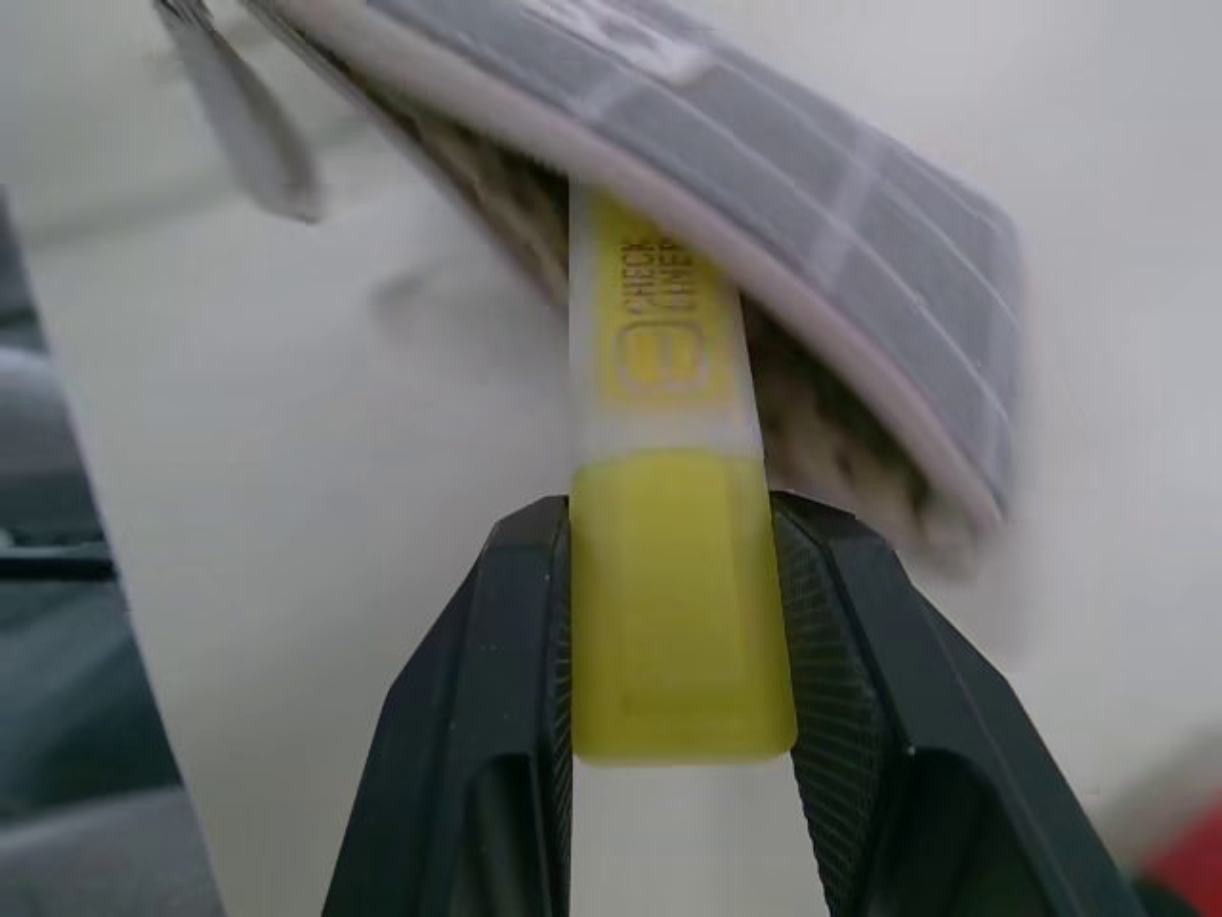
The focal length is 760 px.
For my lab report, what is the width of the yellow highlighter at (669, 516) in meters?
Approximately 0.023 meters.
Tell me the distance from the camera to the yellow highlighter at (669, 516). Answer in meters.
Depth: 0.087 meters.
